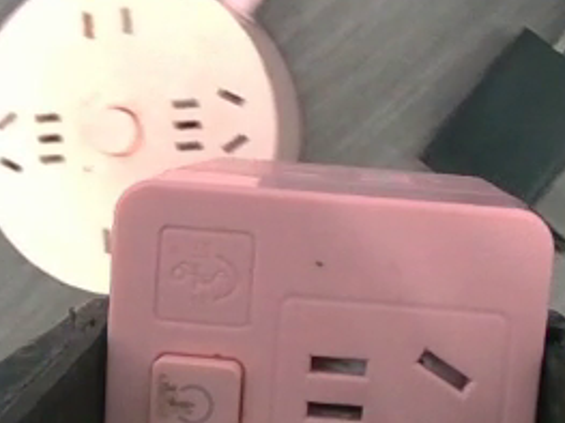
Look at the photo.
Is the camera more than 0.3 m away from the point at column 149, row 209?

no

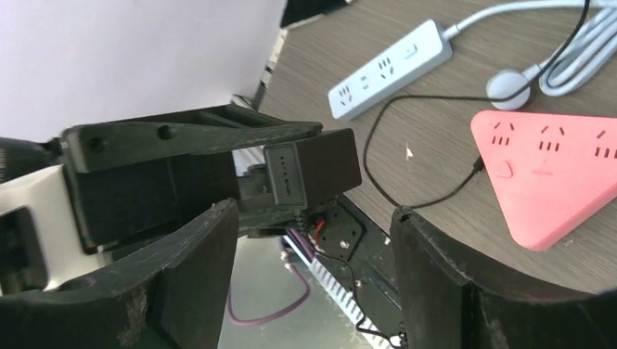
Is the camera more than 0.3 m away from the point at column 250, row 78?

yes

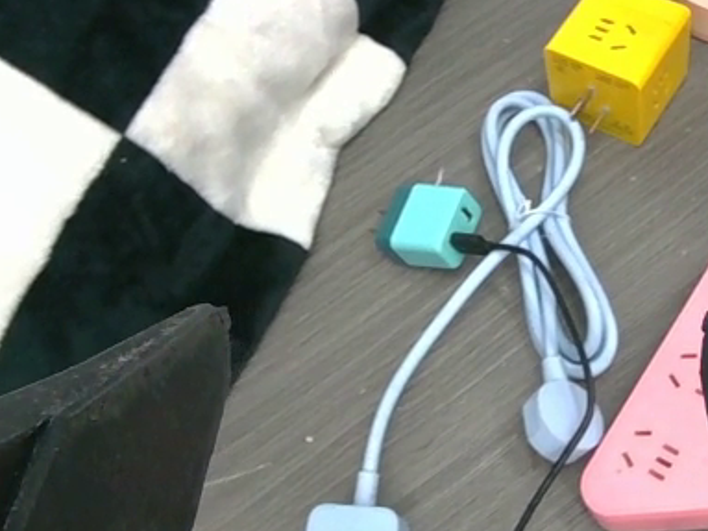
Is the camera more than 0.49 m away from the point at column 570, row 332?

no

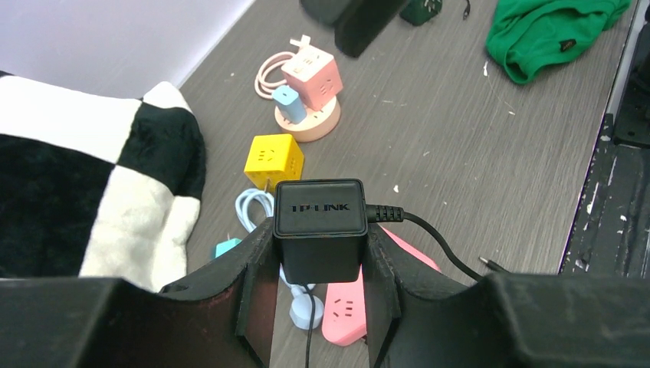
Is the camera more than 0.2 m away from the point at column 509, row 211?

yes

